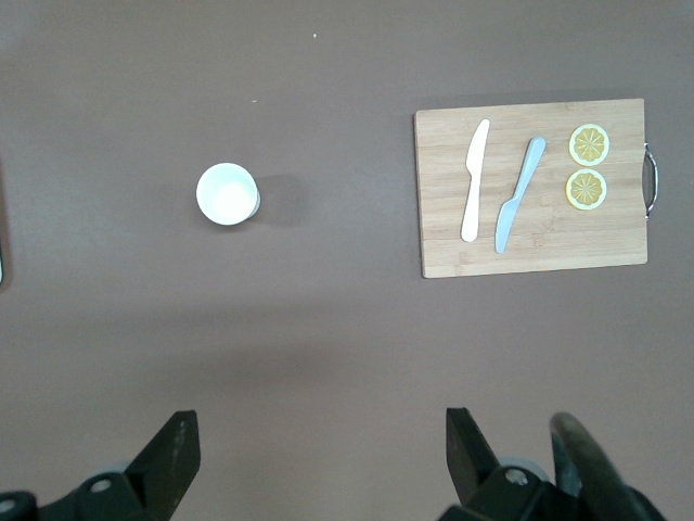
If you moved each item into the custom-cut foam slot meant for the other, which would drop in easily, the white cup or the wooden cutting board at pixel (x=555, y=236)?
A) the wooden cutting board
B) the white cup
B
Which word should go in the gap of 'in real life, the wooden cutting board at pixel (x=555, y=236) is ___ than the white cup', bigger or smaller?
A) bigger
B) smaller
A
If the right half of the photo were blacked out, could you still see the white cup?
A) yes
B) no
A
